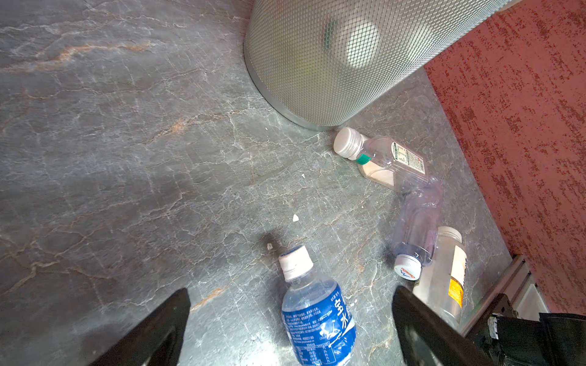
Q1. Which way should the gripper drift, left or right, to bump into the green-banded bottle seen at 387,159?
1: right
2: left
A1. 1

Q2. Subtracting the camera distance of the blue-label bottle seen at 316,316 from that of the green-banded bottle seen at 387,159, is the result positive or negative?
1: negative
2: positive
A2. 2

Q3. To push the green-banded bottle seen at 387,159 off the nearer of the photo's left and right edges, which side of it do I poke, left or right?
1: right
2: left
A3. 2

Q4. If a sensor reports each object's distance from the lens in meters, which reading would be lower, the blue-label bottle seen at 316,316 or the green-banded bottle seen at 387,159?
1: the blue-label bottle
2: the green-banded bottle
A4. 1

